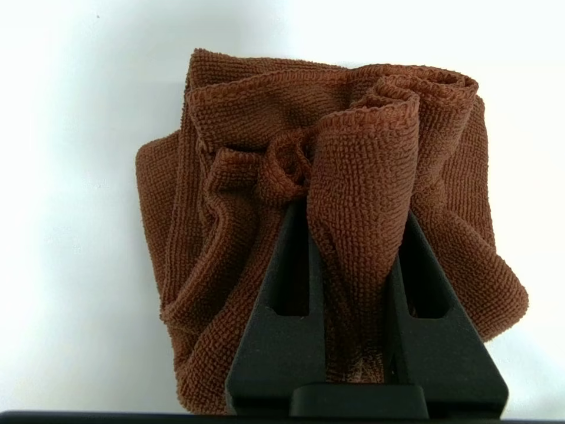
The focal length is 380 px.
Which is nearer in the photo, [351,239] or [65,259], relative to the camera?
[351,239]

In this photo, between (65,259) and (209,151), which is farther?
(65,259)

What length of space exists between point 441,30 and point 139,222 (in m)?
0.142

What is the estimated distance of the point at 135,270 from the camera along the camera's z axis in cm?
15.0

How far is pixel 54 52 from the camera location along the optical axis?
153mm

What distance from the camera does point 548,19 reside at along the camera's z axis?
148 mm

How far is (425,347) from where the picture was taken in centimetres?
6.4

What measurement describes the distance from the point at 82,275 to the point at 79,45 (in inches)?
3.47

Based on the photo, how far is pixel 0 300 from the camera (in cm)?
15.0

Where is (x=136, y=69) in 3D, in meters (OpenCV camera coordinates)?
(-0.056, -0.055, 0.152)

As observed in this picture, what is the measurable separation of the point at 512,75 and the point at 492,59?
10mm

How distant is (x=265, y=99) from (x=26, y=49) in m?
0.107

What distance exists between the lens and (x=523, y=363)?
0.149 m

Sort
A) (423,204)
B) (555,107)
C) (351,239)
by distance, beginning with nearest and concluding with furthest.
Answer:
1. (351,239)
2. (423,204)
3. (555,107)

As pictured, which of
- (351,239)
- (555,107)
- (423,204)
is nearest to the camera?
(351,239)

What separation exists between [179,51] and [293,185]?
0.280 feet

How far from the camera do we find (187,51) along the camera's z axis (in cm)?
15.2

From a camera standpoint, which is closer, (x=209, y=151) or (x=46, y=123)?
(x=209, y=151)

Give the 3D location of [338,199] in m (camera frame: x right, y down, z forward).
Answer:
(0.012, -0.003, 0.083)

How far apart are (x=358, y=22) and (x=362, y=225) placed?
10.5 cm

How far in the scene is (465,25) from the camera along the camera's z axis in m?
0.149

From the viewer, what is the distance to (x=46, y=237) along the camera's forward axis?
0.150 m

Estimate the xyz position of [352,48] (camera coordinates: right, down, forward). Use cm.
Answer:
(2.8, -6.5, 15.0)
